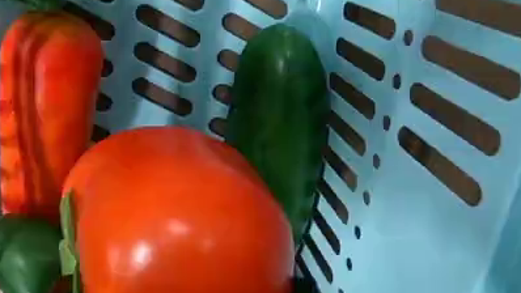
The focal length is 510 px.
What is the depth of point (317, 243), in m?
0.249
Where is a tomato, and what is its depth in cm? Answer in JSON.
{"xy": [185, 250], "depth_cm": 12.5}
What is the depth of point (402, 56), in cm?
18.6
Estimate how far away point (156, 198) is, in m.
0.131
